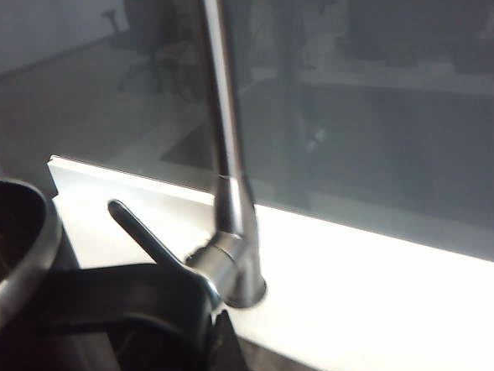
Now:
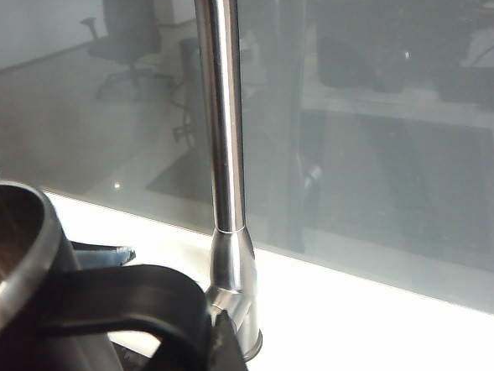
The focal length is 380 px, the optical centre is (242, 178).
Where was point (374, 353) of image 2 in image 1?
[373, 300]
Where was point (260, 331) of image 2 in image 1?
[265, 281]
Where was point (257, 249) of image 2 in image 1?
[262, 206]
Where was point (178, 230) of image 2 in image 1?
[189, 191]
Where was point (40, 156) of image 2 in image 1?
[64, 127]
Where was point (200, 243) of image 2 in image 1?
[207, 201]
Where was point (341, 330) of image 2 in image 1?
[342, 280]
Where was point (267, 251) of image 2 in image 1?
[272, 208]
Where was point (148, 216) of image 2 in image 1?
[162, 179]
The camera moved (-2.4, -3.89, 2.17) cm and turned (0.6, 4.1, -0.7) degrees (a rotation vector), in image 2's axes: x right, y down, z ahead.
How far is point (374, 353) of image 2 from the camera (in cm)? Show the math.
Same point in image 1: (373, 300)
Lens distortion: small
Corrected for the turn = (373, 300) rotated by (-0.6, -4.1, 0.7) degrees = (342, 303)
Parallax in y = 303 - 353 = -50 px
Pixels from centre = 303 - 178 = 125 px
Depth = (focal length * move down - pixels from centre * move ahead) / parallax = (380 * (-3.89) - 125 * 2.17) / (-50) = (-1478.2 - 271.25) / (-50) = -1749.45 / (-50) = 35.0 cm
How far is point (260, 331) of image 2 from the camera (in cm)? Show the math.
Same point in image 1: (265, 281)
Lens distortion: small
Corrected for the turn = (265, 281) rotated by (-0.6, -4.1, 0.7) degrees = (237, 285)
Parallax in y = 285 - 331 = -46 px
Pixels from centre = 285 - 178 = 107 px
Depth = (focal length * move down - pixels from centre * move ahead) / parallax = (380 * (-3.89) - 107 * 2.17) / (-46) = (-1478.2 - 232.19) / (-46) = -1710.39 / (-46) = 37.2 cm
